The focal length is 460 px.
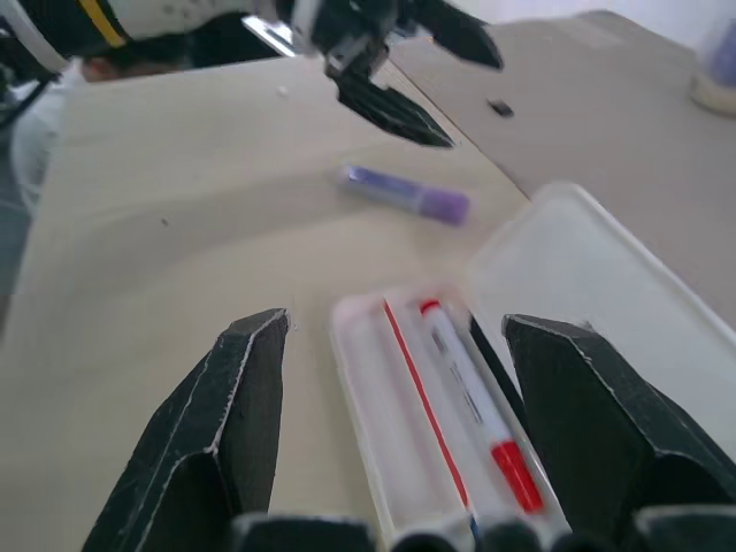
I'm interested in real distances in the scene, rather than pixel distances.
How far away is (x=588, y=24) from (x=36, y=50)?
0.73 m

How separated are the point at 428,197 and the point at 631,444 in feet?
1.00

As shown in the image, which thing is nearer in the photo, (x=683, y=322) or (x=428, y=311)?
(x=683, y=322)

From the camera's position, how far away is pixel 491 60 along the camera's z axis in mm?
282

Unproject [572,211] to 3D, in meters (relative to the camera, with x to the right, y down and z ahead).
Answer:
(0.113, -0.035, 0.246)

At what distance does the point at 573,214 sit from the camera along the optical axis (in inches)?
9.62

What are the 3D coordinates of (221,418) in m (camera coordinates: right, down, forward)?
(-0.020, 0.020, 0.062)

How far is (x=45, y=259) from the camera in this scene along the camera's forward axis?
1.078ft

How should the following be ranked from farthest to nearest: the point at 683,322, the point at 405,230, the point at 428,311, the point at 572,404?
the point at 405,230 → the point at 428,311 → the point at 683,322 → the point at 572,404

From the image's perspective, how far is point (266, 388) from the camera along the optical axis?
8.1cm

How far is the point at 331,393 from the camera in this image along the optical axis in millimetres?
254

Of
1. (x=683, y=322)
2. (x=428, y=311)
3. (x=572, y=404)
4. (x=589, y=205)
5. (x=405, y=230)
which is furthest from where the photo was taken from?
(x=405, y=230)

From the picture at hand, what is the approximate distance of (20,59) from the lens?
0.860ft

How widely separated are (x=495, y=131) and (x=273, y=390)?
0.43m

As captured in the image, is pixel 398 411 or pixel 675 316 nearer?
pixel 675 316

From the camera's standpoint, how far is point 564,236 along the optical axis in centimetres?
24.6

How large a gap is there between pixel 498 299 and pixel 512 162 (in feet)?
0.63

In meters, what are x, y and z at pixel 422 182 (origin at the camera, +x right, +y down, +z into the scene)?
(0.051, -0.082, 0.397)

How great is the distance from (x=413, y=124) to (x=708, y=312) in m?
0.18

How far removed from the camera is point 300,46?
0.27 m

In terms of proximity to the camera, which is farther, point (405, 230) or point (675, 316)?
point (405, 230)

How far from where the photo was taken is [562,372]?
0.256 ft

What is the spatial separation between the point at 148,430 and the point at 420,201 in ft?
1.03
